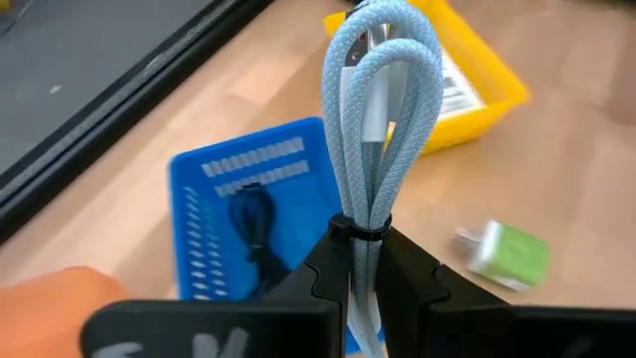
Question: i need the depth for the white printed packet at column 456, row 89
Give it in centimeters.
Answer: The camera is 27.5 cm from the white printed packet at column 456, row 89.

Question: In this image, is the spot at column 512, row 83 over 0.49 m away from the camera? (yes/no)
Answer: No.

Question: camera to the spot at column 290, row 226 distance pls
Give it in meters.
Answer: I'd say 0.250 m.

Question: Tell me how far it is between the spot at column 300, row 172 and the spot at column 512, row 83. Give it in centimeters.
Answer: approx 17.7 cm

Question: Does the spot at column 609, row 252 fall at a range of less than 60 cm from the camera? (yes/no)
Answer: Yes.

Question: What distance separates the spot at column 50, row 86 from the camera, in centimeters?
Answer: About 153.0 cm from the camera.

